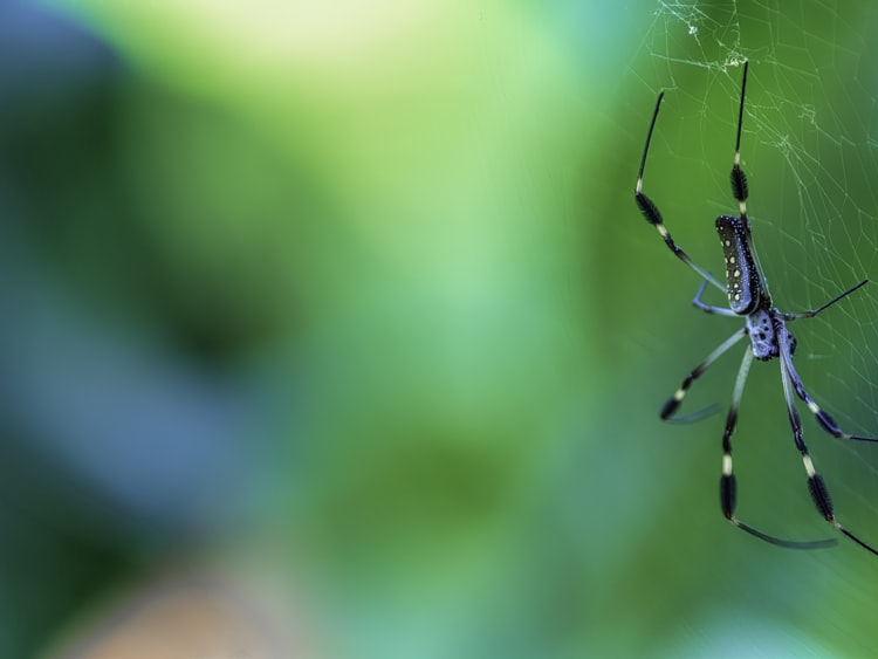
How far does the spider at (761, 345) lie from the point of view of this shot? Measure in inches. 8.8 inches
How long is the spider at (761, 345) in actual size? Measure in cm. 10.3 centimetres
